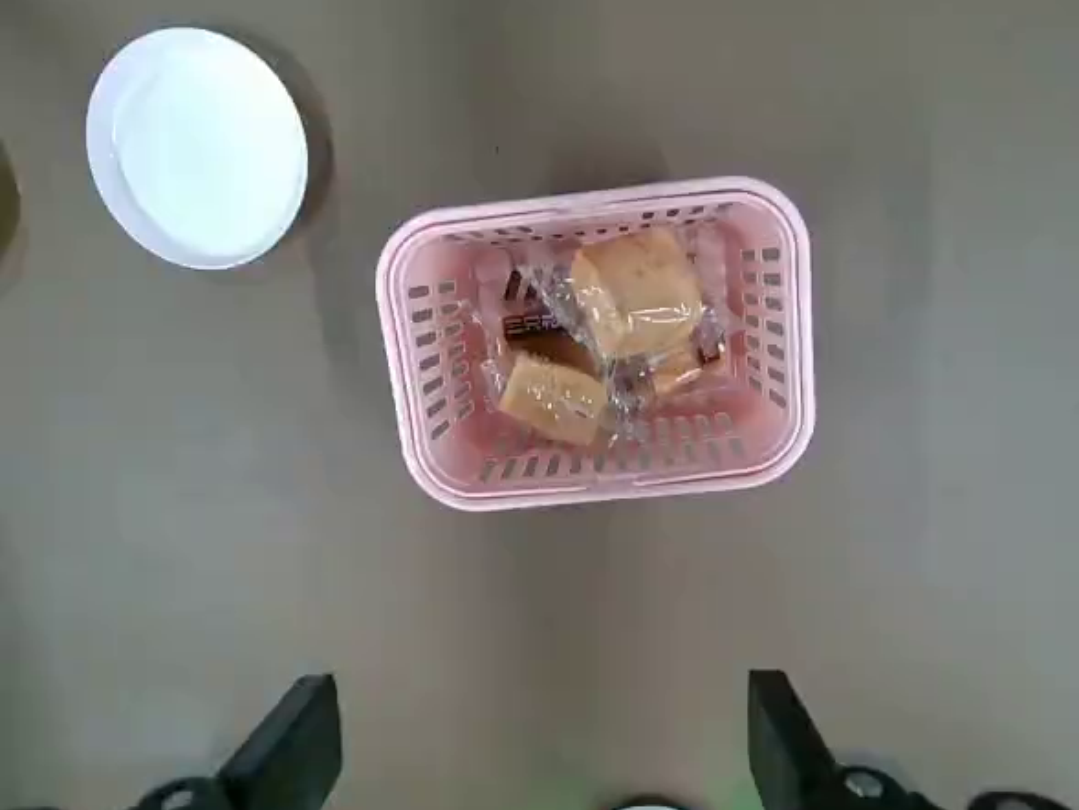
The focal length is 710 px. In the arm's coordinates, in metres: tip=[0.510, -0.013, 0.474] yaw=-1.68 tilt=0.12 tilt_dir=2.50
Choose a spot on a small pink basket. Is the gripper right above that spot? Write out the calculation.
Small pink basket: pixel (735, 438)
Spot straight below the gripper: (608, 395)
Gap right in the image ≈ 0.092 m
Gap up in the image ≈ -0.033 m
Image right, in the arm's axes = (cos(yaw), sin(yaw)) = (cos(-1.68), sin(-1.68)) = (-0.109, -0.994)
Image up, in the arm's axes = (-sin(yaw), cos(yaw)) = (0.994, -0.109)
Move = gap right × image right + gap up × image up = 0.092 × (-0.109, -0.994) + (-0.033) × (0.994, -0.109) = (-0.043, -0.088) m
Goal = tip + move = (0.510, -0.013) + (-0.043, -0.088) = (0.467, -0.101) m
Distance to move = √((-0.043)² + (-0.088)²) = 0.098 m
Lined up (within 0.02 m)? 0.098 ≥ 0.02, so no
